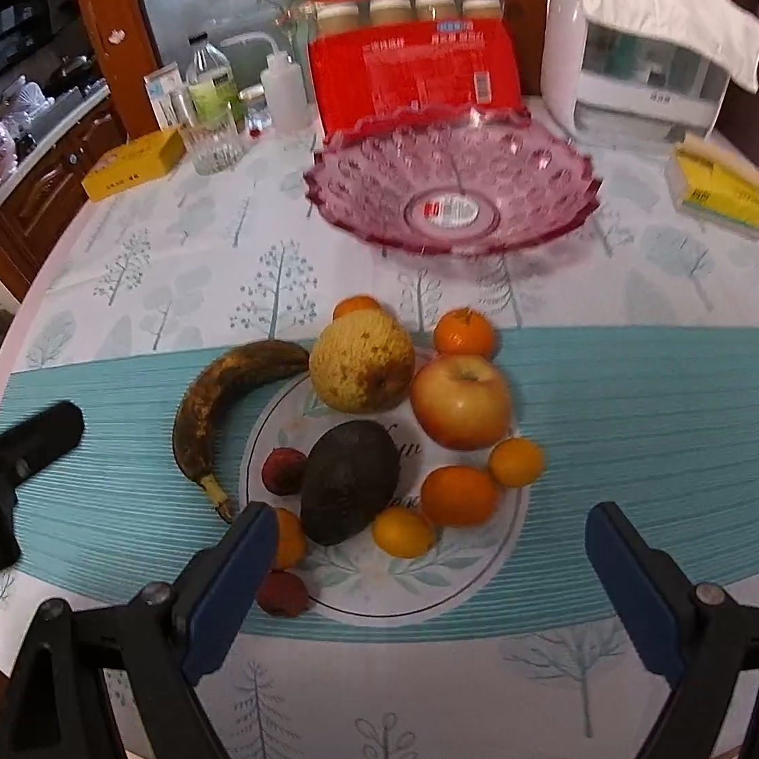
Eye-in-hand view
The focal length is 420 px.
Question: Pretend the robot grabs the browned banana and brings it to the apple. Does the gripper carry it left or right in the frame?
(A) left
(B) right
Answer: (B) right

Question: Is the width of the avocado over 10 centimetres?
(A) Yes
(B) No
Answer: (B) No

Question: Is the apple less wide than 10 centimetres?
(A) Yes
(B) No
Answer: (A) Yes

